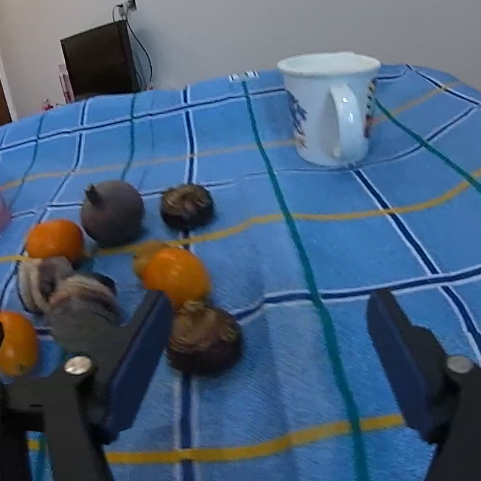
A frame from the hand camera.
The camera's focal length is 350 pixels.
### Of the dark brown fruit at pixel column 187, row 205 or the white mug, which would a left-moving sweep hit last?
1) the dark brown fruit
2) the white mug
1

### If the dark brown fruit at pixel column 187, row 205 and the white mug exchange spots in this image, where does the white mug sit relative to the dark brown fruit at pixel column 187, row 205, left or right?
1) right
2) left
2

